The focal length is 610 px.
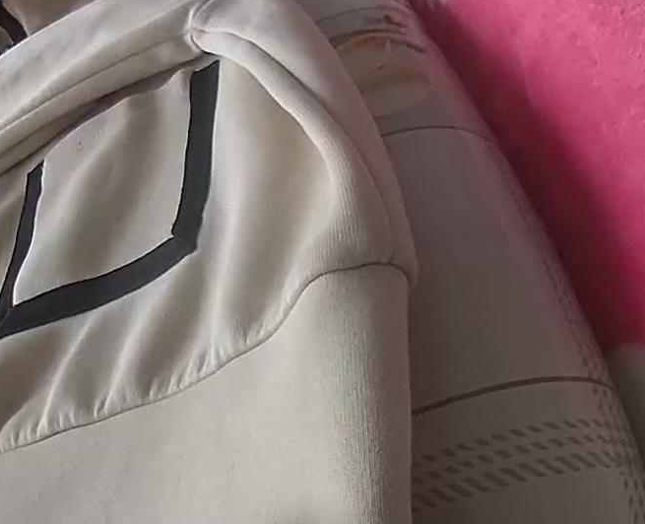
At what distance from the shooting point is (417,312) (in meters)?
0.153

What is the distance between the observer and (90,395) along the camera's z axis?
19.0cm

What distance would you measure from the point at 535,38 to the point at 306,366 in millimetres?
151

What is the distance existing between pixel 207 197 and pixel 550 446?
0.481 ft

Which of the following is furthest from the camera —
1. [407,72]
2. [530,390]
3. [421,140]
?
[407,72]

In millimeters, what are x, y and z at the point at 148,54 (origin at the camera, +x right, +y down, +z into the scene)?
(-86, -109, 288)

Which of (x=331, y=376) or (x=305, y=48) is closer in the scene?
(x=331, y=376)

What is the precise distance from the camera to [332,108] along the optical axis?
192 millimetres

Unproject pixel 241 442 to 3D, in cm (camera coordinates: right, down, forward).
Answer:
(-2.0, 4.5, 14.6)

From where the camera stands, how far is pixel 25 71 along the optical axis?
370mm

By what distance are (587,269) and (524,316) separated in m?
0.030

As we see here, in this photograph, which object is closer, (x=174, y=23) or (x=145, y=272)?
(x=145, y=272)

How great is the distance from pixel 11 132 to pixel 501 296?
279mm

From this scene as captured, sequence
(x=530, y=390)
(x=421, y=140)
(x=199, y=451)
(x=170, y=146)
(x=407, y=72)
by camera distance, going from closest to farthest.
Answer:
(x=530, y=390)
(x=199, y=451)
(x=421, y=140)
(x=407, y=72)
(x=170, y=146)

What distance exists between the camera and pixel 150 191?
0.240 metres

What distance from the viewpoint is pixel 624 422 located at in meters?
0.128

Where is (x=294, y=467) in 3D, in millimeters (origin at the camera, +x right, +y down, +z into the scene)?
(-6, 46, 130)

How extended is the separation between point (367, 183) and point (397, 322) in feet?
0.136

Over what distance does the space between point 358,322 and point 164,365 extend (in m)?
0.072

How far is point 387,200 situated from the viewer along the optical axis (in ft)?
0.524

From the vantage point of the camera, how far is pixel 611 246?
152 mm

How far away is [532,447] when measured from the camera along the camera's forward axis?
0.398ft

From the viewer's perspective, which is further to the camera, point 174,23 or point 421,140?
point 174,23
